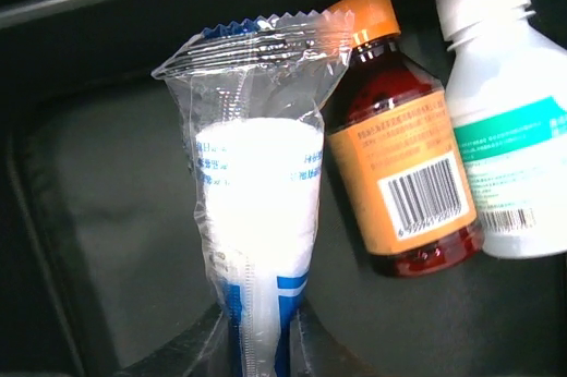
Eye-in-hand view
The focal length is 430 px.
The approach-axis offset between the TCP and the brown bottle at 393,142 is 0.039 metres.
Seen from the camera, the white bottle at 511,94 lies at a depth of 0.142 metres.
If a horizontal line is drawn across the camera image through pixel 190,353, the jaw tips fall above it.
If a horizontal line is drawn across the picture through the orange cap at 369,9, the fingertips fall below it.
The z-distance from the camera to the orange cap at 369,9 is 0.144 metres.
